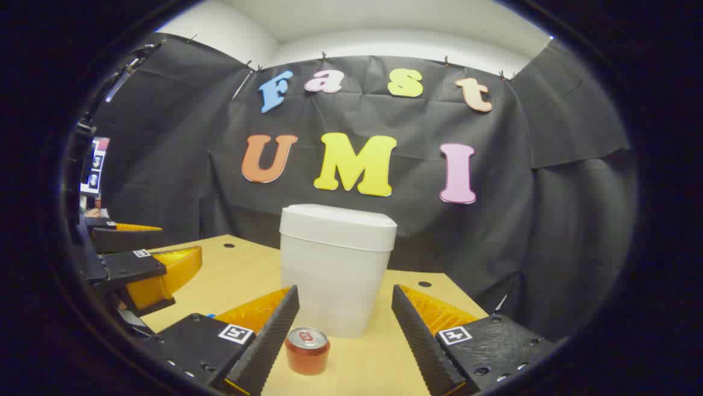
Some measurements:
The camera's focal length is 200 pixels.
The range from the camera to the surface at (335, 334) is 12.3 inches.
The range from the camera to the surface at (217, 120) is 34.1 inches.
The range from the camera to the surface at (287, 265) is 12.3 inches.
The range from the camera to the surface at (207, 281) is 15.9 inches.
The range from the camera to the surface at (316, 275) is 12.0 inches.
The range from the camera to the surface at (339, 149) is 33.7 inches.
